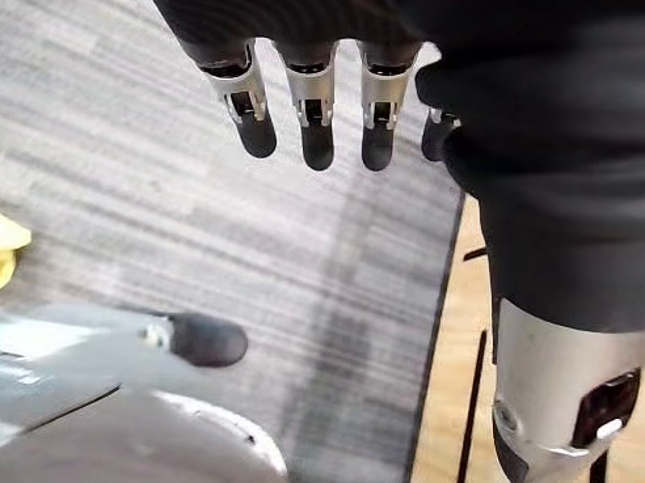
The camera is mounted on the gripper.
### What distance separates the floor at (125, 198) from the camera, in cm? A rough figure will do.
61 cm

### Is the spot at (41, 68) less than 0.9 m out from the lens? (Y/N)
Y

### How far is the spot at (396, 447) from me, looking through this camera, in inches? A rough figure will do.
25 in

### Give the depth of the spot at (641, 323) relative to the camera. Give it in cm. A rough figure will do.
6 cm

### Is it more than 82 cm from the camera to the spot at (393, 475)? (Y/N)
N

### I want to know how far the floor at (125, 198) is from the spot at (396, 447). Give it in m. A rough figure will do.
0.57 m

